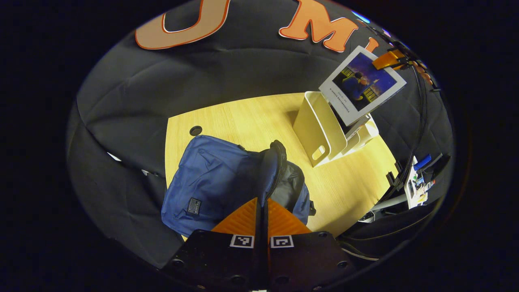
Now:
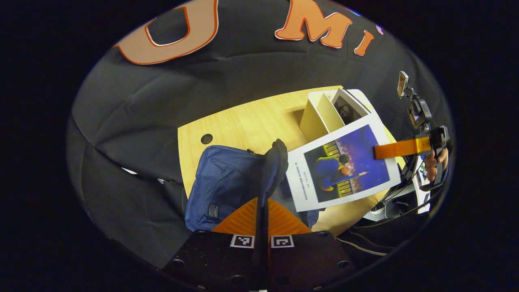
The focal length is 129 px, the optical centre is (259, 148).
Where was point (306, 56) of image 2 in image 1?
[307, 57]
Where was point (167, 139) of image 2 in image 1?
[156, 128]
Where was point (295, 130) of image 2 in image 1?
[288, 131]
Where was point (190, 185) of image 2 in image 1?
[171, 175]
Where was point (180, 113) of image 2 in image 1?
[173, 102]
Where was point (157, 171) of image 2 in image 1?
[142, 161]
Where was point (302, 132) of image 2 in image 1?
[295, 132]
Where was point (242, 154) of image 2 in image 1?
[232, 149]
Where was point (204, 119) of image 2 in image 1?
[196, 111]
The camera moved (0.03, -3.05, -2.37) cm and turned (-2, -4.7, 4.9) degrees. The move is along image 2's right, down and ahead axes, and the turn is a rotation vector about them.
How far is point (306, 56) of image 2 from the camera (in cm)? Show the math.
In image 1: (307, 57)
Lens distortion: too large to triangulate
Depth ≈ 37.9 cm
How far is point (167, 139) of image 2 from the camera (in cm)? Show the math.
In image 1: (156, 128)
Lens distortion: too large to triangulate
Depth ≈ 54.7 cm
